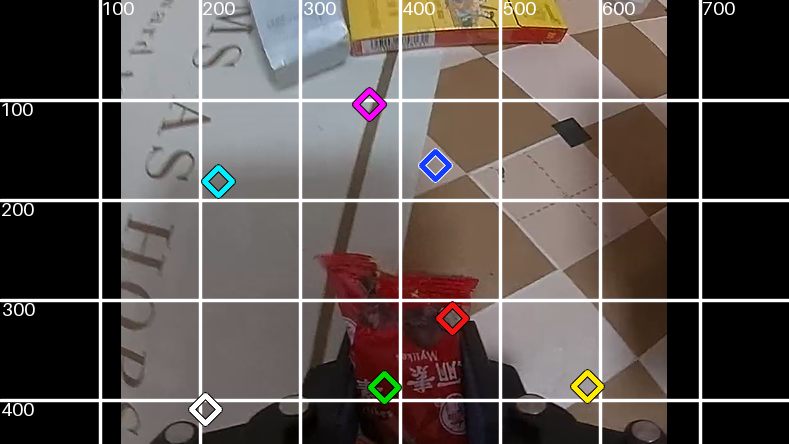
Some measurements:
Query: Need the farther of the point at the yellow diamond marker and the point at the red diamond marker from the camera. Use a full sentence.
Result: Of the point at the yellow diamond marker and the point at the red diamond marker, the one farther from the camera is the point at the yellow diamond marker.
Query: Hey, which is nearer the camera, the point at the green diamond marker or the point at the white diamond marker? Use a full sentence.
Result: Of the two, the point at the green diamond marker and the point at the white diamond marker, the one nearest the camera is the point at the green diamond marker.
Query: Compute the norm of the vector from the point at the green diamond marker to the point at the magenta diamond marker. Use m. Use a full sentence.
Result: The actual distance between the point at the green diamond marker and the point at the magenta diamond marker is close to 0.112 metres.
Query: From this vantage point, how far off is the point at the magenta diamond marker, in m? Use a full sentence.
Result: From the lens, the point at the magenta diamond marker is about 0.156 metres away.
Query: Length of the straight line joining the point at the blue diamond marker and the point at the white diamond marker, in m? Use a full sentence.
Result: Taking depth into account, the point at the blue diamond marker and the point at the white diamond marker are 0.134 metres apart.
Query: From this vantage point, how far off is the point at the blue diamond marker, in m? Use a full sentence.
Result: The scene depth at the point at the blue diamond marker is 0.148 metres.
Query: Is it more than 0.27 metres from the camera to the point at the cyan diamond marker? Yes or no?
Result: no
